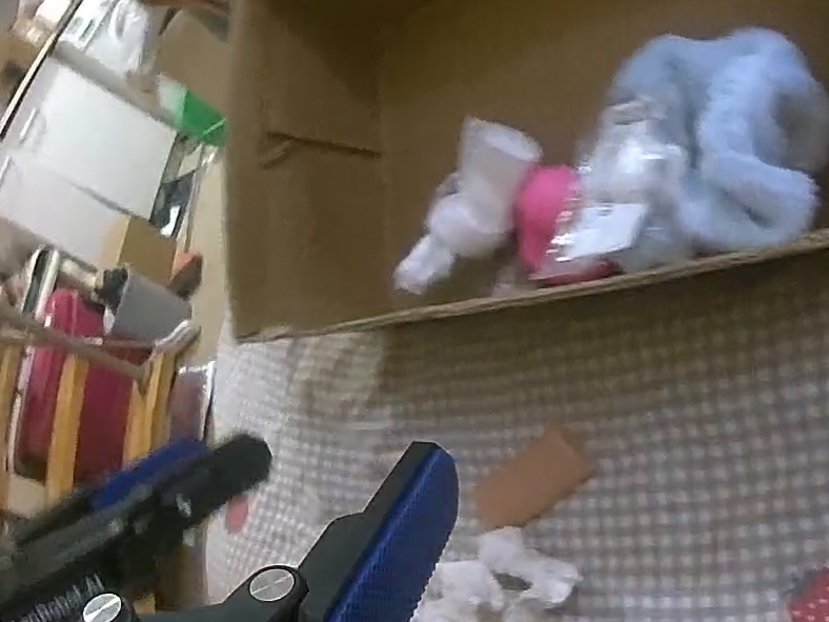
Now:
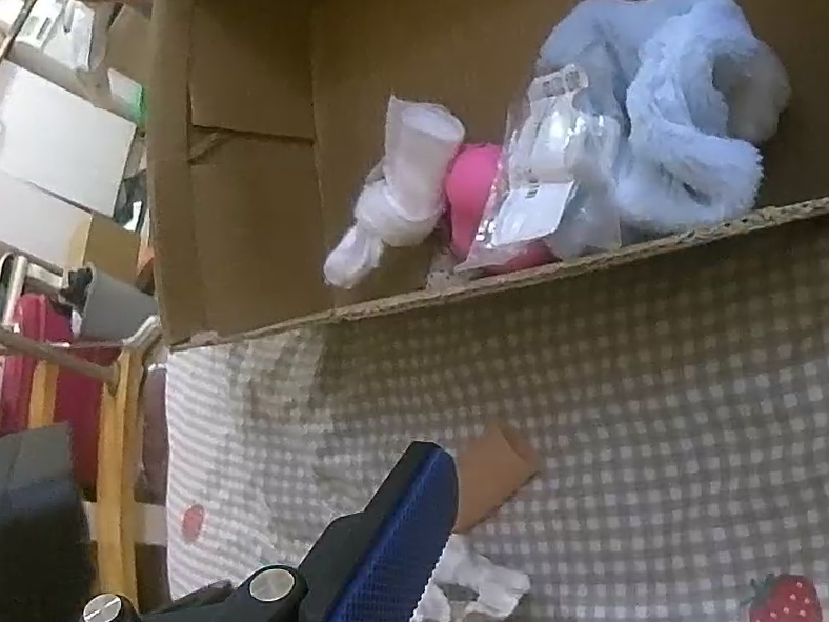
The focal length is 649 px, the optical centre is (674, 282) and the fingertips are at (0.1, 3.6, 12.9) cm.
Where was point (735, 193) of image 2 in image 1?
[792, 217]
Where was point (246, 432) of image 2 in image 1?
[300, 427]
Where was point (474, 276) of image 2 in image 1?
[543, 285]
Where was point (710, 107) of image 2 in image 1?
[772, 141]
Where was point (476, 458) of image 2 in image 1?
[535, 457]
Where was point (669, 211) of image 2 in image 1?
[732, 232]
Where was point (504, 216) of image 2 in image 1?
[578, 231]
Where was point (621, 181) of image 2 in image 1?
[690, 204]
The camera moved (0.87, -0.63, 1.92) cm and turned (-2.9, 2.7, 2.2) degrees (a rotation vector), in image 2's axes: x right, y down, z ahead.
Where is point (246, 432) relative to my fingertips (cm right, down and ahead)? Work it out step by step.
Same point in image 1: (300, 427)
Lens distortion: too large to triangulate
Estimated depth ≈ 26.8 cm
Right of the camera ≈ -21.5 cm
Down from the camera ≈ 7.5 cm
From the fingertips = (right, down, depth) - fingertips = (-21.5, 7.5, 26.8) - (0.1, 3.6, 12.9) = (-21.6, 3.9, 13.9) cm
Would closing now pinch that exact spot? no
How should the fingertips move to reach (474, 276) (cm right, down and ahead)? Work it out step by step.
Same point in image 1: (543, 285)
Lens distortion: too large to triangulate
Estimated depth ≈ 19.2 cm
Right of the camera ≈ -6.1 cm
Down from the camera ≈ -0.2 cm
From the fingertips = (right, down, depth) - fingertips = (-6.1, -0.2, 19.2) - (0.1, 3.6, 12.9) = (-6.2, -3.8, 6.3) cm
Would closing now pinch that exact spot? no
